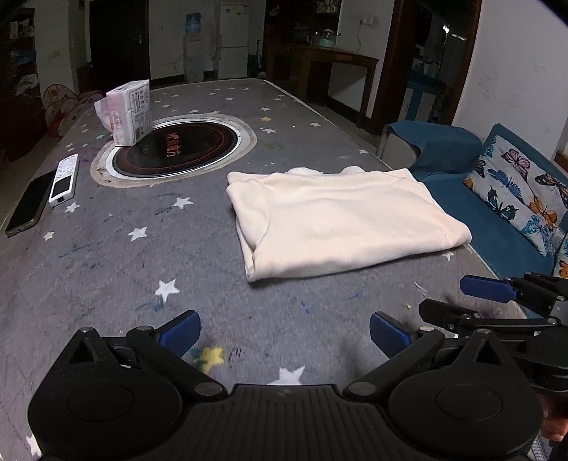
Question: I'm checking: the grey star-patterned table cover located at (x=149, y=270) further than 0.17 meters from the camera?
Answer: yes

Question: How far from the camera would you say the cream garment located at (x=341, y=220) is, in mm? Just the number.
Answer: 261

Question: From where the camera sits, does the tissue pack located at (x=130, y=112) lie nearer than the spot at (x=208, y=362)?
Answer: no

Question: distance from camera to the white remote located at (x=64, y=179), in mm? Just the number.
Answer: 311

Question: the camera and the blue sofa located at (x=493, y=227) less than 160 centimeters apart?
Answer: yes

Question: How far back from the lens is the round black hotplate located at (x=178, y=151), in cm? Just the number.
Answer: 40.9

